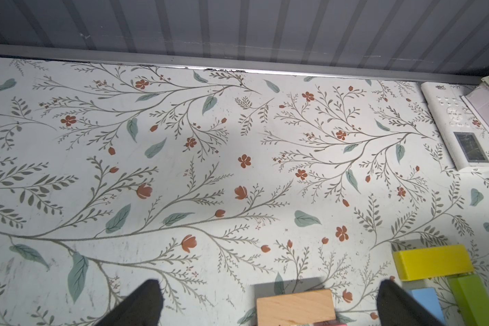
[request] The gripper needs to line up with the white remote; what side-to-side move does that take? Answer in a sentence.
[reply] The lateral move that lines the hand up with the white remote is 29.5 centimetres to the right.
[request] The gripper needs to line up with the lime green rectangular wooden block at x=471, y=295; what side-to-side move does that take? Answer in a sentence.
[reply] The lateral move that lines the hand up with the lime green rectangular wooden block at x=471, y=295 is 22.2 centimetres to the right.
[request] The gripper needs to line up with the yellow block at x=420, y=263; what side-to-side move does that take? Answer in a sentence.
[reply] The lateral move that lines the hand up with the yellow block at x=420, y=263 is 17.1 centimetres to the right.
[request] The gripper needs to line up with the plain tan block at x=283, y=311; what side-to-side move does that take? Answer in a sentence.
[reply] The lateral move that lines the hand up with the plain tan block at x=283, y=311 is 1.4 centimetres to the right.
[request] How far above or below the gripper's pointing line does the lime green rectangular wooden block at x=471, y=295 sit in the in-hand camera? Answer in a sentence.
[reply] In the wrist camera image, the vertical offset of the lime green rectangular wooden block at x=471, y=295 from the gripper's pointing line is 15.1 centimetres down.
